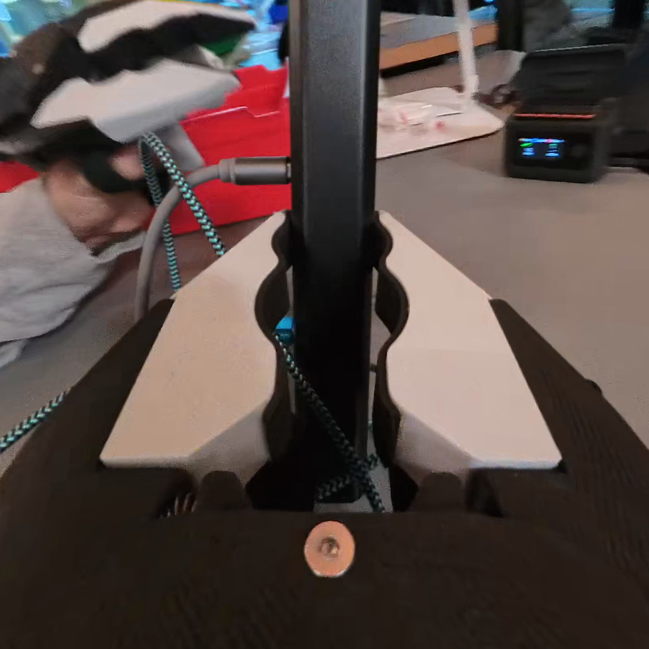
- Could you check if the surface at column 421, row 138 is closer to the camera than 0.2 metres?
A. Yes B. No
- B.
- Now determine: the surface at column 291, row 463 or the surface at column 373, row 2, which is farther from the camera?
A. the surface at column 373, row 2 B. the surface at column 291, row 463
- B.
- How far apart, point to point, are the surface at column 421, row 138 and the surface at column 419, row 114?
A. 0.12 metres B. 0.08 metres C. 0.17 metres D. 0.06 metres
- D.
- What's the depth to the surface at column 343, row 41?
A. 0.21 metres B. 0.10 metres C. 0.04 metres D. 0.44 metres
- B.
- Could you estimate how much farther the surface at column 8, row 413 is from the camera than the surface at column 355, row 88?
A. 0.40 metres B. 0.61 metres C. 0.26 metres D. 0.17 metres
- D.
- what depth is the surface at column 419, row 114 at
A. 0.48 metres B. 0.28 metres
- A.
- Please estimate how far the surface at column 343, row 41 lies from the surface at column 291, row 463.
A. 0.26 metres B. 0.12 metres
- B.
